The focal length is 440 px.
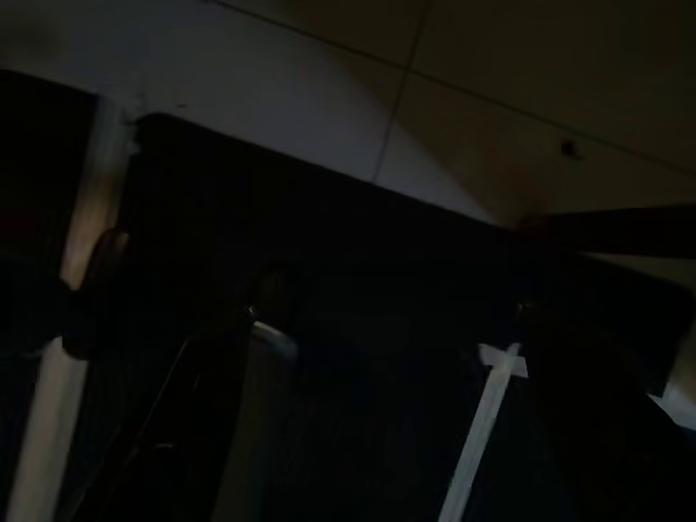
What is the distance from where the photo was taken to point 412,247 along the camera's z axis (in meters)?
0.668

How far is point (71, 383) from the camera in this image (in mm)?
636

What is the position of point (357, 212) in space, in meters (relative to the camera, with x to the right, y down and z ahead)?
(0.008, -0.057, 0.655)

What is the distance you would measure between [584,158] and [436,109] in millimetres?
252

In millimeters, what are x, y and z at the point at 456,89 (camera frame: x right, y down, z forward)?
(157, -243, 661)

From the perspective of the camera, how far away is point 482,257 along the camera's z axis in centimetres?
68.2

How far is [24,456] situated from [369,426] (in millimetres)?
513

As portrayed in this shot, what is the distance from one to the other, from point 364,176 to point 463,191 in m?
0.154

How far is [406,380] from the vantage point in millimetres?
682

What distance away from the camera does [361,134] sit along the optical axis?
64.7cm

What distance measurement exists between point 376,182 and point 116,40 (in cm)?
41.3

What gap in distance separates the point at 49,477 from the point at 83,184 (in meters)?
0.438

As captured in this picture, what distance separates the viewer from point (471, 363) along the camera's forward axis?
692 mm

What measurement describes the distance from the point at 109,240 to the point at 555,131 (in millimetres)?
659

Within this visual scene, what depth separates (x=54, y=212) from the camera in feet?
2.003

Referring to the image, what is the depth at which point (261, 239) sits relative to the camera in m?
0.640

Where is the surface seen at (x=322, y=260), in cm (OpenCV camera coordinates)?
(-4.3, 1.4, 65.2)

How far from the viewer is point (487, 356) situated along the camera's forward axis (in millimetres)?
694
